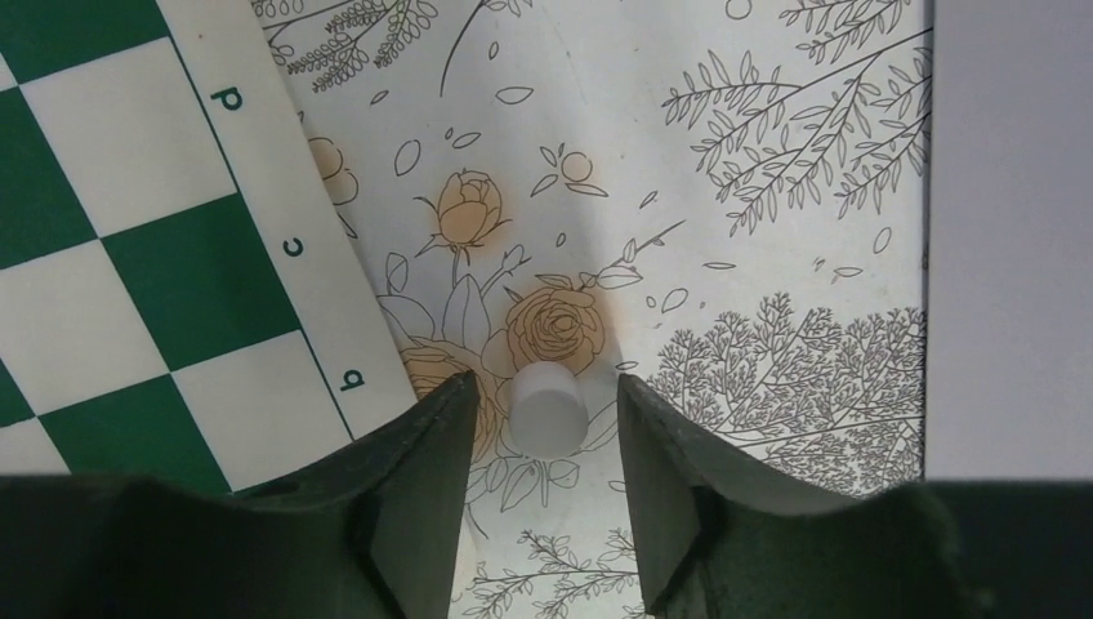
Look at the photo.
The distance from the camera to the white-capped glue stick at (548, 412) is 14 centimetres.
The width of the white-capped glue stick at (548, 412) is 2 centimetres.
